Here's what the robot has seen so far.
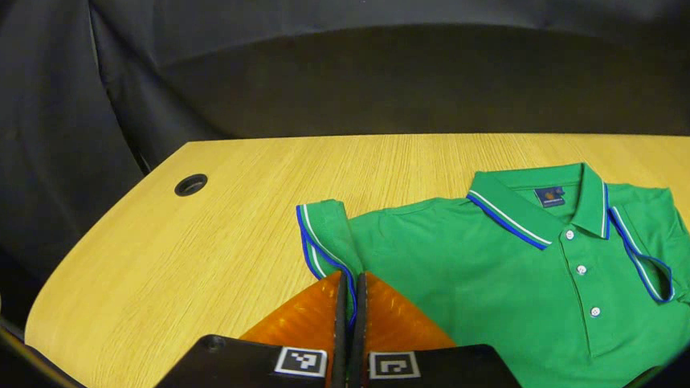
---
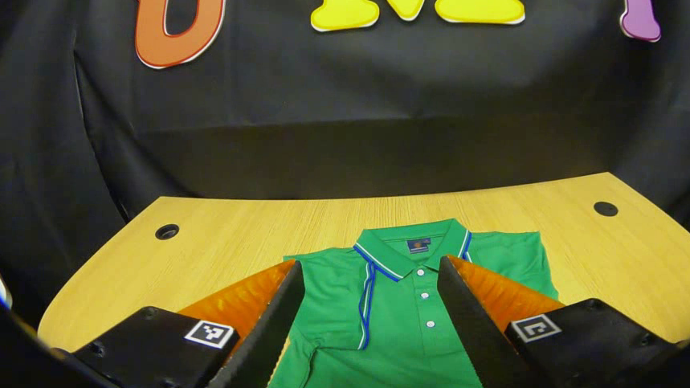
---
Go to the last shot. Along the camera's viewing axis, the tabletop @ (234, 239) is 39.2 cm out.
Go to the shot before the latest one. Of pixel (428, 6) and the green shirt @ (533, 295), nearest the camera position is the green shirt @ (533, 295).
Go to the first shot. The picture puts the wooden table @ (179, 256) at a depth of 22.7 cm.
